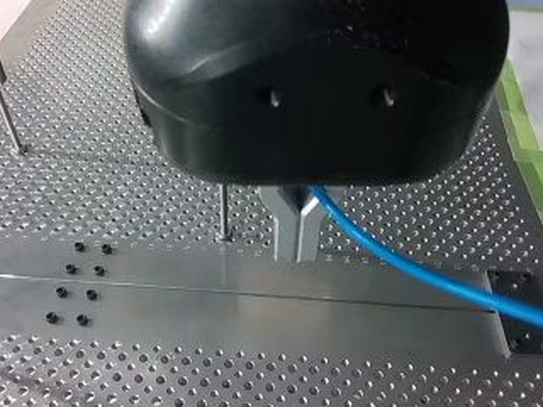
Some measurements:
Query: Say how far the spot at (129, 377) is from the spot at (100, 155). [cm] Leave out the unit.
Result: 32.1
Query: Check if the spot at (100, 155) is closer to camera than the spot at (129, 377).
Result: no
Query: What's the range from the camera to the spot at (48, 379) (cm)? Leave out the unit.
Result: 46.1
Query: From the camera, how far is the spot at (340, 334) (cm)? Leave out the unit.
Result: 50.9
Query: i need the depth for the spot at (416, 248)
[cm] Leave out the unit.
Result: 59.4
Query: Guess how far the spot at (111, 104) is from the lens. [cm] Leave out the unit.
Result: 75.4
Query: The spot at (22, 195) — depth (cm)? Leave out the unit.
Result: 61.8
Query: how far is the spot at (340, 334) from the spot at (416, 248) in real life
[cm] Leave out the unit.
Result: 15.1
